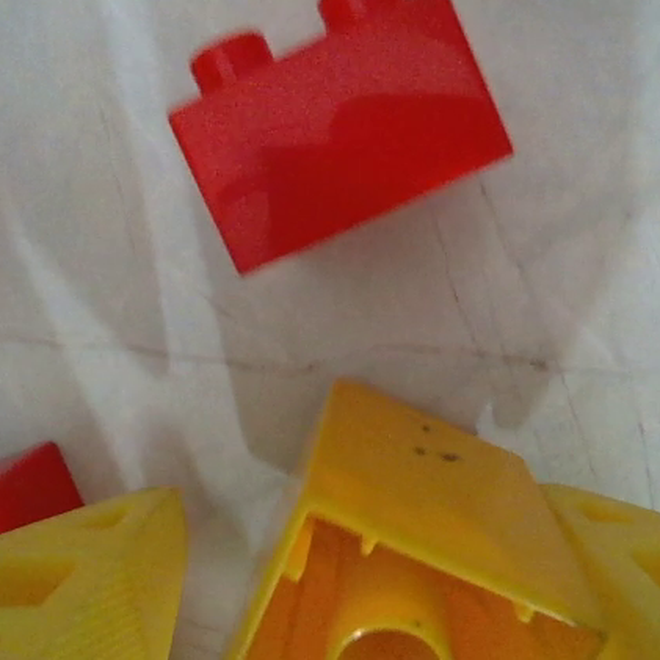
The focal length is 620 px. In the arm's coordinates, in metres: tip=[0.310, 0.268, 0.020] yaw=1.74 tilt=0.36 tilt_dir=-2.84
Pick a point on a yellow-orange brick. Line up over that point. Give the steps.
Yellow-orange brick: at (420, 510)
Where the gripper would land: (350, 518)
Error right in the image ≈ 0.009 m
Error up in the image ≈ 0.013 m
Image right, in the arm's axes = (cos(yaw), sin(yaw)) = (cos(1.74), sin(1.74)) = (-0.168, 0.986)
Image up, in the arm's axes = (-sin(yaw), cos(yaw)) = (-0.986, -0.168)
Move = error right × image right + error up × image up = 0.009 × (-0.168, 0.986) + 0.013 × (-0.986, -0.168) = (-0.014, 0.007) m
New position = tip + move = (0.310, 0.268) + (-0.014, 0.007) = (0.296, 0.275) m
Distance to move = √((-0.014)² + 0.007²) = 0.016 m
Lined up before moving (within 0.02 m)? 0.016 < 0.02, so yes
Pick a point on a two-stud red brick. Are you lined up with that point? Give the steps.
Two-stud red brick: at (339, 121)
Where the gripper would land: (350, 518)
Error right in the image ≈ 0.001 m
Error up in the image ≈ 0.055 m
Image right, in the arm's axes = (cos(yaw), sin(yaw)) = (cos(1.74), sin(1.74)) = (-0.168, 0.986)
Image up, in the arm's axes = (-sin(yaw), cos(yaw)) = (-0.986, -0.168)
Move = error right × image right + error up × image up = 0.001 × (-0.168, 0.986) + 0.055 × (-0.986, -0.168) = (-0.054, -0.008) m
New position = tip + move = (0.310, 0.268) + (-0.054, -0.008) = (0.256, 0.260) m
Distance to move = √((-0.054)² + (-0.008)²) = 0.055 m
Lined up (within 0.02 m)? 0.055 ≥ 0.02, so no
